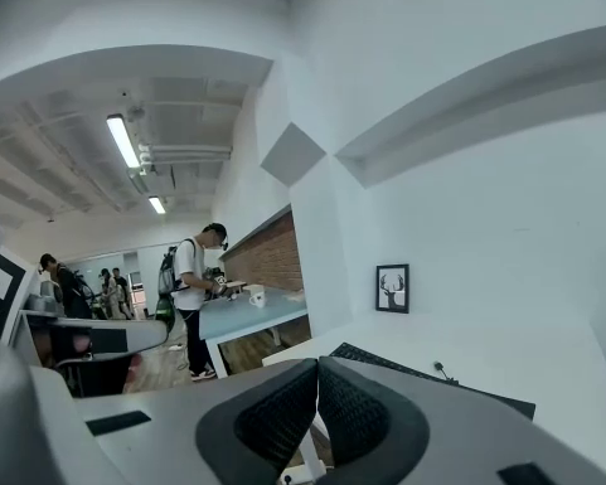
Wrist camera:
Pixel x=236, y=335 sits 960 mm from the camera.
Checking pixel x=168, y=290 against pixel x=441, y=185, the one with less depth is pixel x=441, y=185.
The estimated depth of pixel x=292, y=349 from the camera is 574 mm.
Given pixel x=306, y=276 and pixel x=325, y=354, the farther one from the lens is pixel x=306, y=276.
Straight-line distance, pixel x=306, y=276 to pixel x=168, y=290: 1340 mm.
